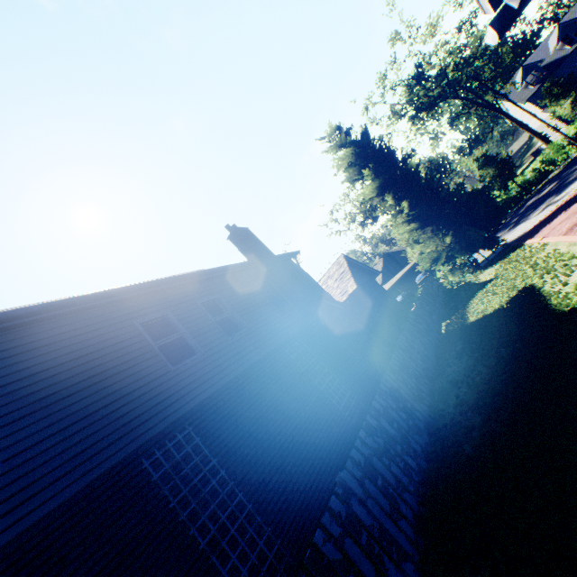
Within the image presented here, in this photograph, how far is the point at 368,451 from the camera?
4055 millimetres

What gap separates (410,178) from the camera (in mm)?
18469

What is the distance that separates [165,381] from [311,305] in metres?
6.31

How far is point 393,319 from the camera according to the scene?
16984 mm

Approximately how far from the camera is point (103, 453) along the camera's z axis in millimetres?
4891

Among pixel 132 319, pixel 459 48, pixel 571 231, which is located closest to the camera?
pixel 132 319

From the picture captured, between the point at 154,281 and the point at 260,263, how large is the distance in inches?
200

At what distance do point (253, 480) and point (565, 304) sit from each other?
682 centimetres

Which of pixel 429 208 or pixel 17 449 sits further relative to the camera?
pixel 429 208

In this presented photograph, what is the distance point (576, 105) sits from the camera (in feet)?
82.1

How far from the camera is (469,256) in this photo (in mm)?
18281

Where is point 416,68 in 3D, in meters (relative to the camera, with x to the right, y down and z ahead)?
(13.16, -22.48, 29.55)

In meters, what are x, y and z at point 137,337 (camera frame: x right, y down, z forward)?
(-3.56, 1.16, 6.81)

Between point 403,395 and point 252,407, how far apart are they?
3.61m

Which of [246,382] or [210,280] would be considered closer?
[246,382]

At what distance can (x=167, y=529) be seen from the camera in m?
4.64

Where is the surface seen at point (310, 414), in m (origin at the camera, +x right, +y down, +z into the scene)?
(0.62, 3.53, 8.10)

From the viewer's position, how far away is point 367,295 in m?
17.5

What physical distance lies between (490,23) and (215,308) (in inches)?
345

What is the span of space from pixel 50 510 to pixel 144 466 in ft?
4.22

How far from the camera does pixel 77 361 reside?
5.71 metres

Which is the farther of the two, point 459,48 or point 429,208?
point 459,48

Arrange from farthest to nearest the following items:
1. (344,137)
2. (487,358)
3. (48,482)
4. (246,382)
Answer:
1. (344,137)
2. (246,382)
3. (487,358)
4. (48,482)
